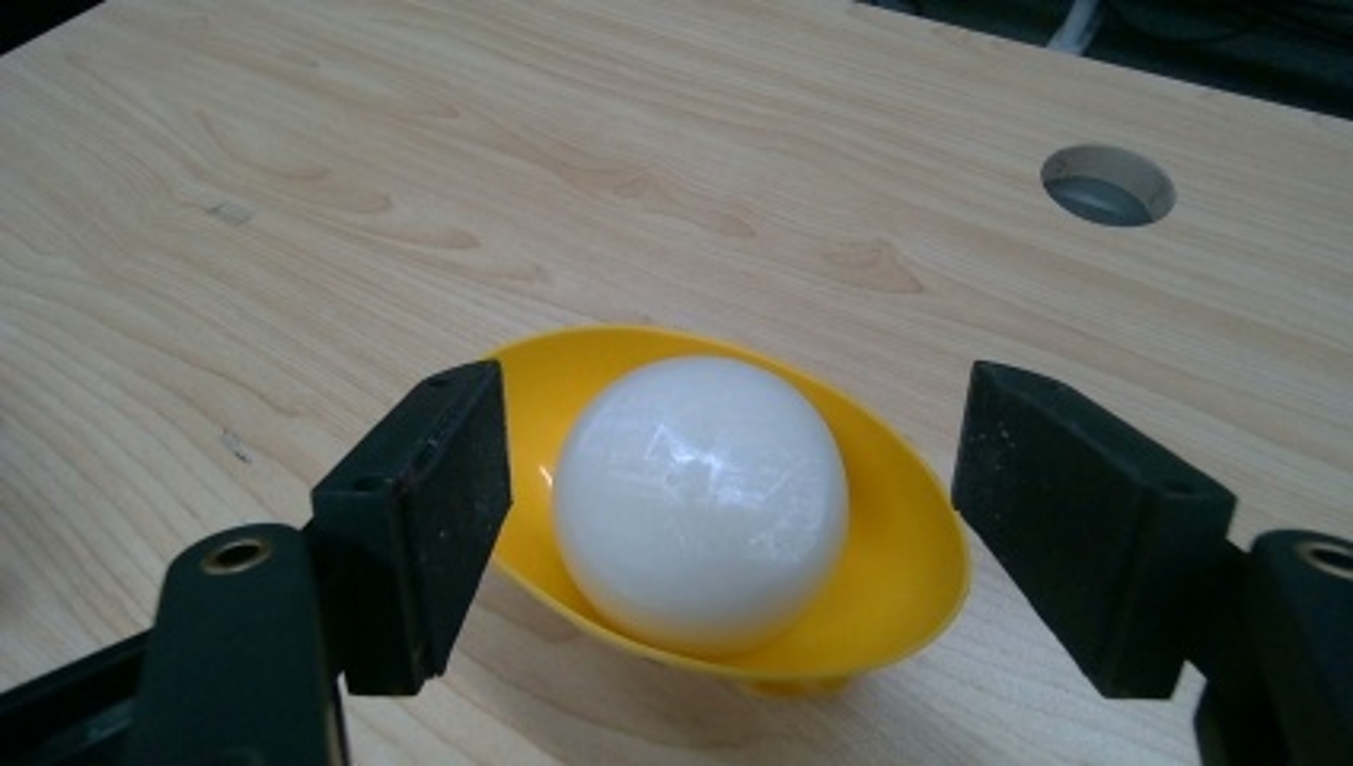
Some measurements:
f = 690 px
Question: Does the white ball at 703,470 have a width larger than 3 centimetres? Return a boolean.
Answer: True

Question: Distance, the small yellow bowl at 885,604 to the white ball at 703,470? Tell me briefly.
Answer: The small yellow bowl at 885,604 and the white ball at 703,470 are 5.2 centimetres apart.

